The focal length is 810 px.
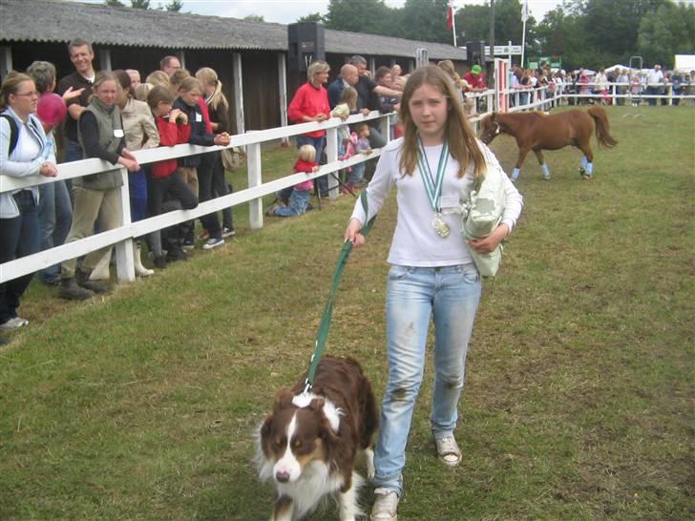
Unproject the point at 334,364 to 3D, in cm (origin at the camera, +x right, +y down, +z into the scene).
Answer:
(-6, 50, 392)

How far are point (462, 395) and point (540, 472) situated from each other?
105 centimetres

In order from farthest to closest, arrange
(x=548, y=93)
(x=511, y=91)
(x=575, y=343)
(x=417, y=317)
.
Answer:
(x=548, y=93)
(x=511, y=91)
(x=575, y=343)
(x=417, y=317)

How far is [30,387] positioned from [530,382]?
128 inches

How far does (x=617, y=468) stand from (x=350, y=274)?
4.27 meters

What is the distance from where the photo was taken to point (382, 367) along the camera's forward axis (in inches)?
219

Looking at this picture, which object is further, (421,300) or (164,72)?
(164,72)

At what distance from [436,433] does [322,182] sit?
8910 millimetres

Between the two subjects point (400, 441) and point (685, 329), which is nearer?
point (400, 441)

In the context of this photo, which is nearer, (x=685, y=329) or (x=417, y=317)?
(x=417, y=317)

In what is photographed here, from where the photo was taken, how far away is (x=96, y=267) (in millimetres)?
7688

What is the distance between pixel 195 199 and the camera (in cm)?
861

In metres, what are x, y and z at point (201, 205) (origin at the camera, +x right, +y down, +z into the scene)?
(-1.59, -0.60, 8.88)

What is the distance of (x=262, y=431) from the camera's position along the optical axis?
10.8 feet

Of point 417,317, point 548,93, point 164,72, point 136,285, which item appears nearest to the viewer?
point 417,317

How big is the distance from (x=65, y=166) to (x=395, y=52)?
26.5 metres

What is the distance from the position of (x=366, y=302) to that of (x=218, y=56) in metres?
15.7

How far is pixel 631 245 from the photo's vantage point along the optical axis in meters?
9.12

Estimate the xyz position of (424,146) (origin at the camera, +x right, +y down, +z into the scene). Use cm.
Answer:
(35, -52, 370)

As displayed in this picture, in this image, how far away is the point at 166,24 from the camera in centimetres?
2058

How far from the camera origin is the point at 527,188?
1369 centimetres

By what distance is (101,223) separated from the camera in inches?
305

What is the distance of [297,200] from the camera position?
37.8 feet
